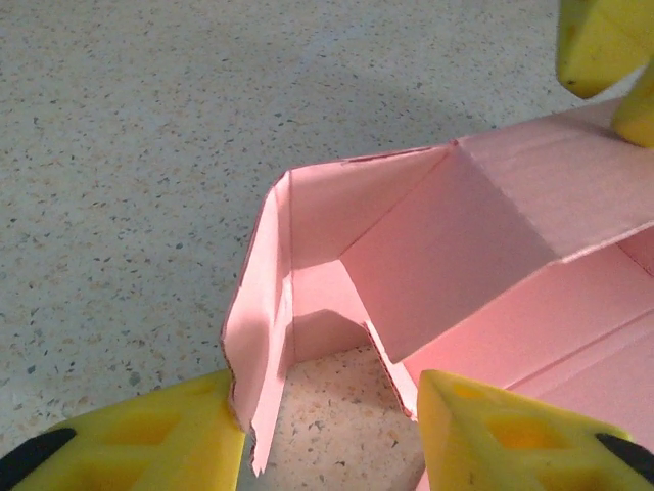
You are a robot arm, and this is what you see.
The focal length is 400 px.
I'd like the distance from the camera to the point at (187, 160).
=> Approximately 22.1 centimetres.
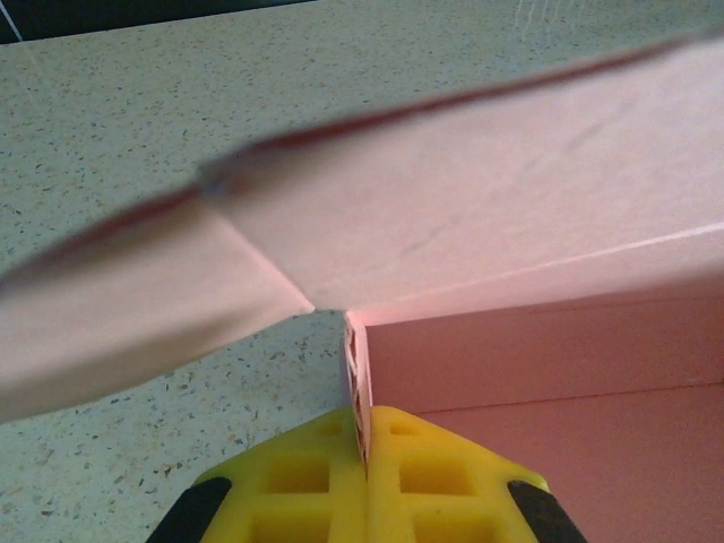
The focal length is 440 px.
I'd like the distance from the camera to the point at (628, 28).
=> Approximately 38.8 centimetres.
